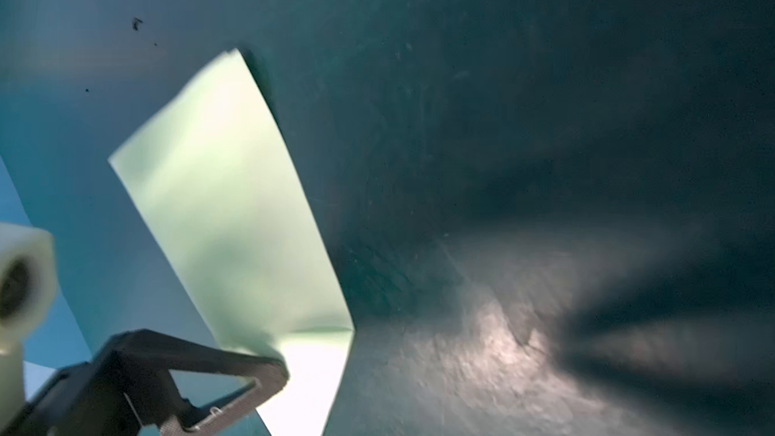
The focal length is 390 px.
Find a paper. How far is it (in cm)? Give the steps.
Location: (229, 206)
Edge pixels: (171, 100), (339, 384)
Span in pixels = √((339 − 171)² + (384 − 100)²) = 330 px
Physical span ≈ 14.6 cm
Distance from the camera = focal length × physical span ÷ span in pixels = 390 × 14.6 ÷ 330 = 17.3 cm
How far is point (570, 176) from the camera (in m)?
0.084
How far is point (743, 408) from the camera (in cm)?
7.7
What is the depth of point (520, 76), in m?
0.085
